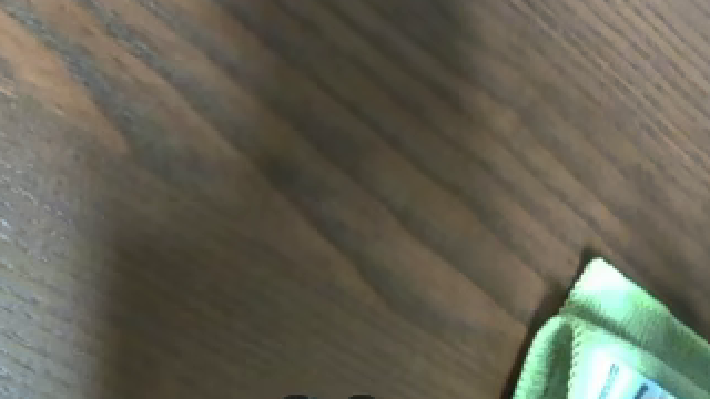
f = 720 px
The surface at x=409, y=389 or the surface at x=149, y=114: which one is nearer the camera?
the surface at x=149, y=114
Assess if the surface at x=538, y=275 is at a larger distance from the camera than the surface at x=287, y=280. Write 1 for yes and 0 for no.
1
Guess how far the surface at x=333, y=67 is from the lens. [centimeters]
around 19.3 centimetres
